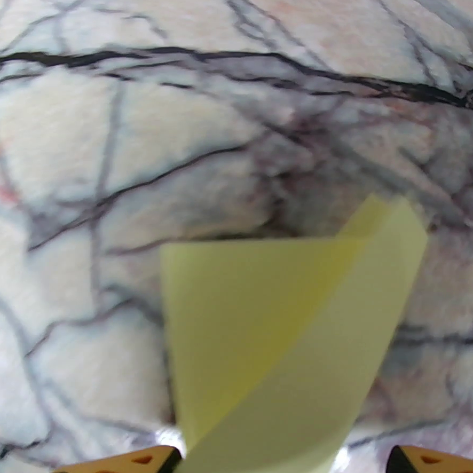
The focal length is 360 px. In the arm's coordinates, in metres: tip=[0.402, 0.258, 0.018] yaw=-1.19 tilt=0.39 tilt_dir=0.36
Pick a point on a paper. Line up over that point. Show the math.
Paper: at (281, 330)
Where the gripper would land: (297, 411)
Offset right in the picture: about -0.004 m
Offset up in the picture: about 0.030 m
Picture right, in the arm's axes = (cos(yaw), sin(yaw)) = (cos(-1.19), sin(-1.19)) = (0.372, -0.928)
Picture up, in the arm's axes = (-sin(yaw), cos(yaw)) = (0.928, 0.372)
Move = offset right * picture right + offset up * picture up = -0.004 * (0.372, -0.928) + 0.030 * (0.928, 0.372) = (0.026, 0.015) m
New position = tip + move = (0.402, 0.258) + (0.026, 0.015) = (0.428, 0.273) m
Distance to move = sqrt(0.026^2 + 0.015^2) = 0.030 m
Lined up already (within 0.02 m)? 0.030 >= 0.02, so no
